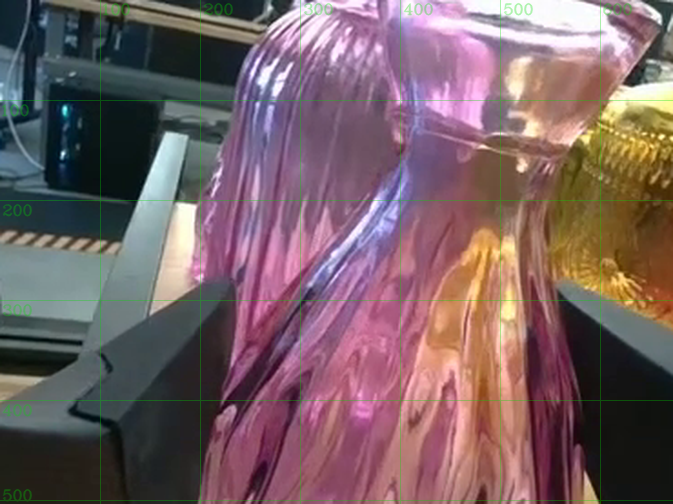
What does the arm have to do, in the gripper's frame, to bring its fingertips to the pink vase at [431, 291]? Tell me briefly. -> Shift 0.1 in right, 0.5 in up and 0.8 in back.
